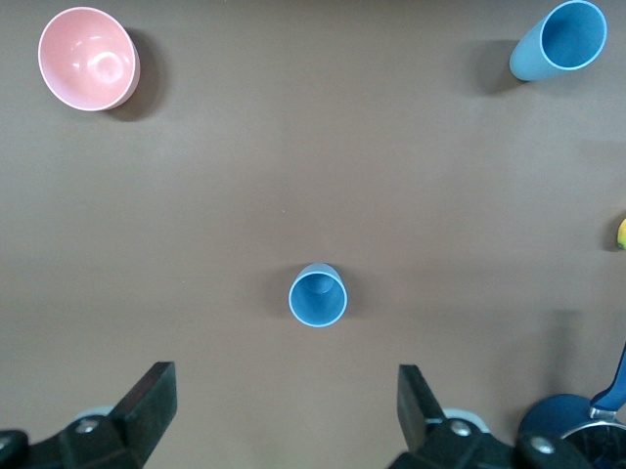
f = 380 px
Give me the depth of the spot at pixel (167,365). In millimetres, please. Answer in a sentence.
The estimated depth of the spot at pixel (167,365) from the camera is 142 mm.
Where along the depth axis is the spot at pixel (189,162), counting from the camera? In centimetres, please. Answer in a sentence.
The spot at pixel (189,162) appears at a camera distance of 59 cm.
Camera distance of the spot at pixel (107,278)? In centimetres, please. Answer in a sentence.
The spot at pixel (107,278) appears at a camera distance of 62 cm.
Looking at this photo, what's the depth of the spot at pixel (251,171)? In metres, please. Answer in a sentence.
The distance between the lens and the spot at pixel (251,171) is 0.59 m.
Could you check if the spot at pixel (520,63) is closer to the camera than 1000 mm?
yes
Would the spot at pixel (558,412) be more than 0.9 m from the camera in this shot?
no
